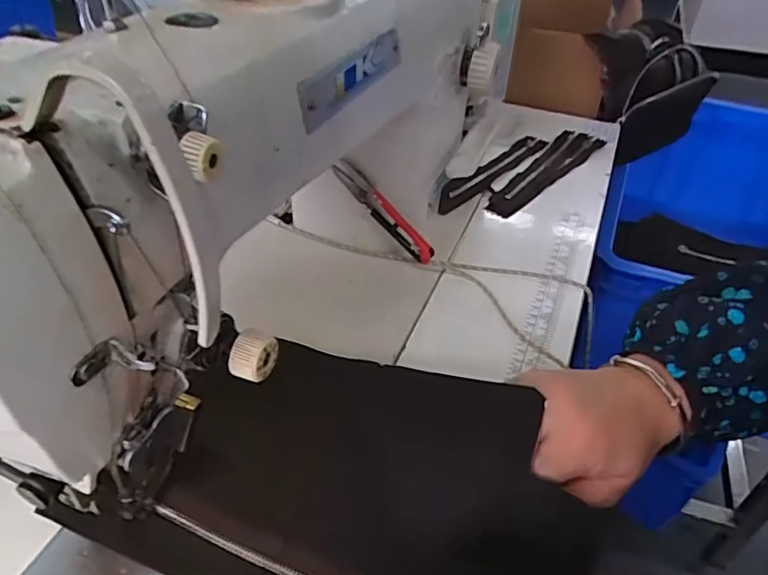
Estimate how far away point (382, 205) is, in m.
0.455
